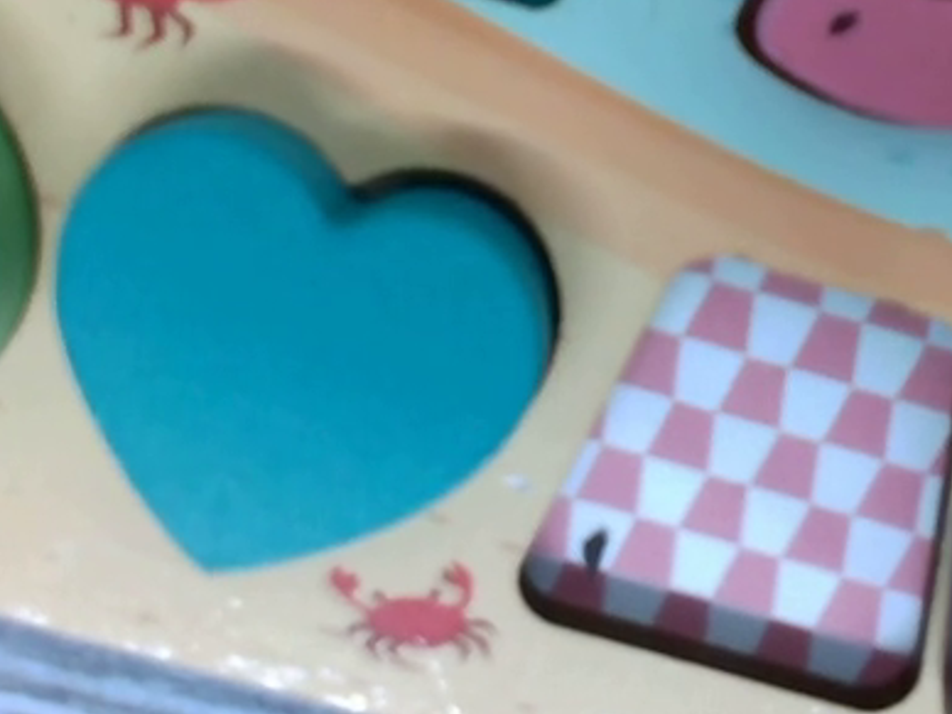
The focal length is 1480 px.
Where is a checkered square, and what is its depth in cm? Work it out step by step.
Position in the image: (759, 469)
Opposite edges: (708, 663), (816, 286)
Apparent span = √((816 − 708)² + (663 − 286)²) = 392 px
Actual span ≈ 3.3 cm
Distance from the camera = focal length × actual span ÷ apparent span = 1480 × 3.3 ÷ 392 = 12.5 cm
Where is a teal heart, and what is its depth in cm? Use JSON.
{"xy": [295, 339], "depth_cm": 10.6}
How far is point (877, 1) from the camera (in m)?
0.10
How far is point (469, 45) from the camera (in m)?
0.11
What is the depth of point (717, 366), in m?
0.12
